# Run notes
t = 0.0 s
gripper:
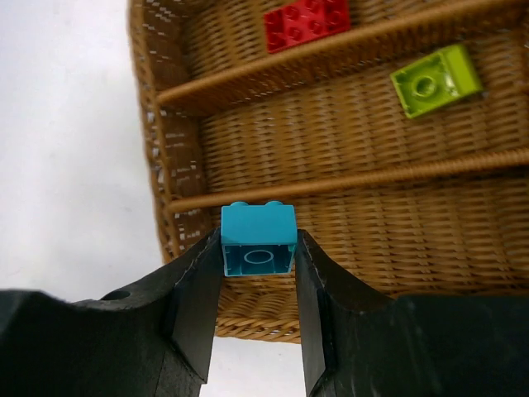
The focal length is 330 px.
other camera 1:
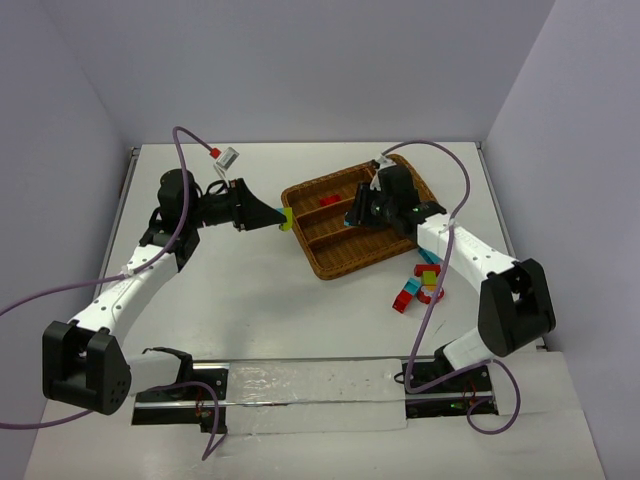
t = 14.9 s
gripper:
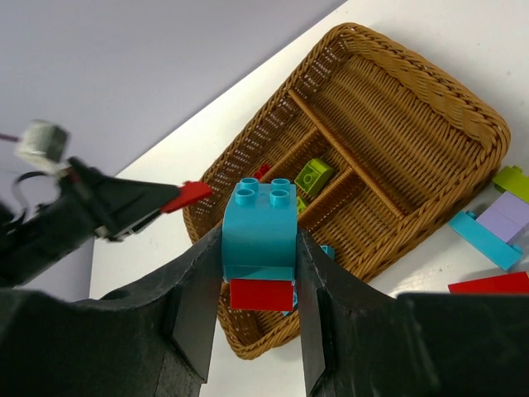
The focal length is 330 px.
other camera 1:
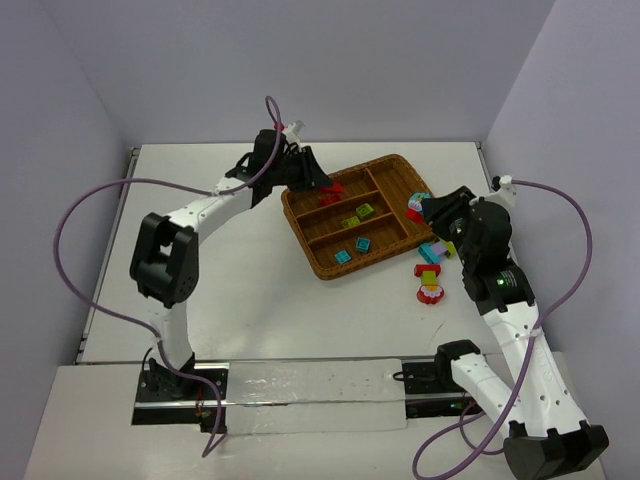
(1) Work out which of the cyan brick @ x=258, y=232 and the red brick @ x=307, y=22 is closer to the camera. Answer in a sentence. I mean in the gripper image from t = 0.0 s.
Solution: The cyan brick is closer.
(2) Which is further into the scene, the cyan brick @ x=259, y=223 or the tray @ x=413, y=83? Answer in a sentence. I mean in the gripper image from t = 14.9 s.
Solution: The tray is farther.
